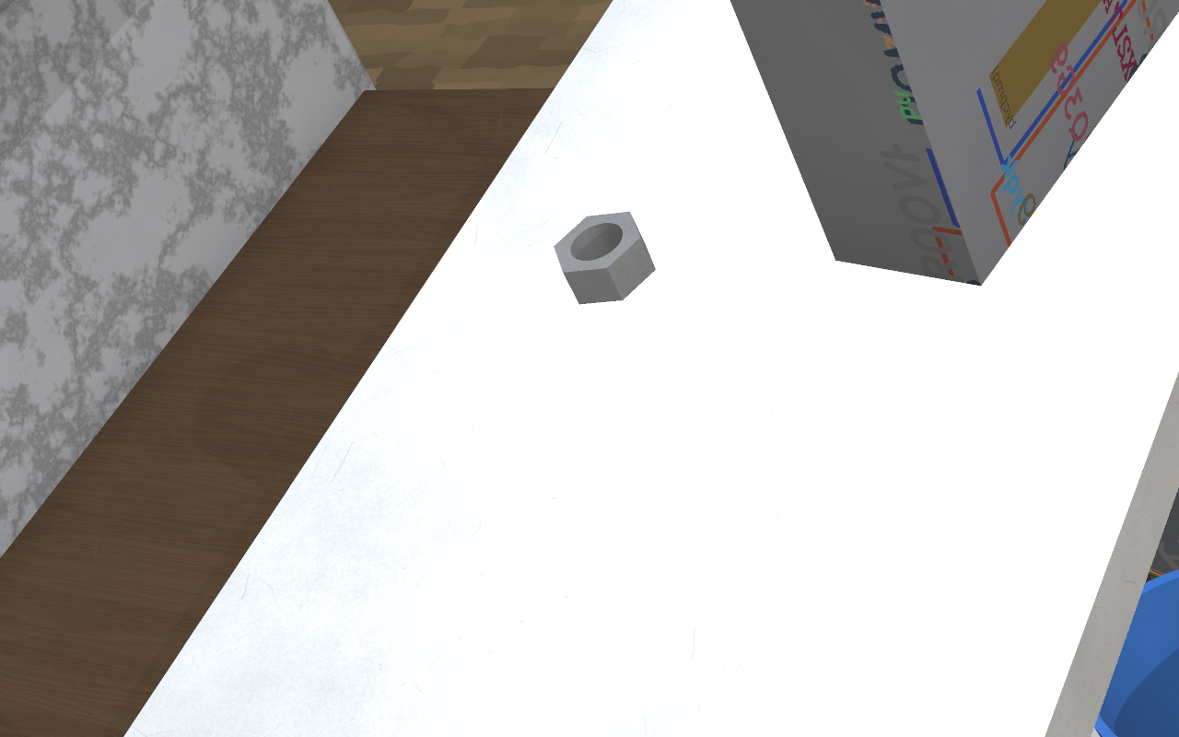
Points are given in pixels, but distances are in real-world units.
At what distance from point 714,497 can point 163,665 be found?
984 mm

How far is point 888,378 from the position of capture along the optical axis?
0.45m

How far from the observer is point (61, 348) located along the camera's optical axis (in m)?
1.55

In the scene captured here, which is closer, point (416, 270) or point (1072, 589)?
point (1072, 589)

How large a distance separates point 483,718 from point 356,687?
0.03 metres

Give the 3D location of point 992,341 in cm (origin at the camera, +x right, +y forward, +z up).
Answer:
(8.1, 44.4, 0.5)

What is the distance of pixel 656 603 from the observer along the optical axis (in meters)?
0.43

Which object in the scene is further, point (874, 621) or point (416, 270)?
point (416, 270)

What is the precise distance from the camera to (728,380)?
466 millimetres

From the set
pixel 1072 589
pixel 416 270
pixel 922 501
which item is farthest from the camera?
pixel 416 270

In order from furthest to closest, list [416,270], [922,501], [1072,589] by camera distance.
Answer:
[416,270] > [922,501] > [1072,589]

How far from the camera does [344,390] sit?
150.8 centimetres

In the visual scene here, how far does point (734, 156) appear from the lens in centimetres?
52.4

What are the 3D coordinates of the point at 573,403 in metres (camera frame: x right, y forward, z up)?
(-0.004, 0.480, -0.008)

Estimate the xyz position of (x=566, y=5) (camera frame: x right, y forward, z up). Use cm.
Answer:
(-3.7, 359.4, 59.1)

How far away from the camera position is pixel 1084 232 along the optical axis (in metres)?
0.46

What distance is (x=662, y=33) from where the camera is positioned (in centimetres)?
57.7

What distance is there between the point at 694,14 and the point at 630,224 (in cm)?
9.8

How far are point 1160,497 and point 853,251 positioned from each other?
0.305 feet

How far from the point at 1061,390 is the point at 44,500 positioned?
1218 millimetres

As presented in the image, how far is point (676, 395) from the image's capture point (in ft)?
1.54

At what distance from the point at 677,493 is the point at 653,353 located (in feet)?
0.15
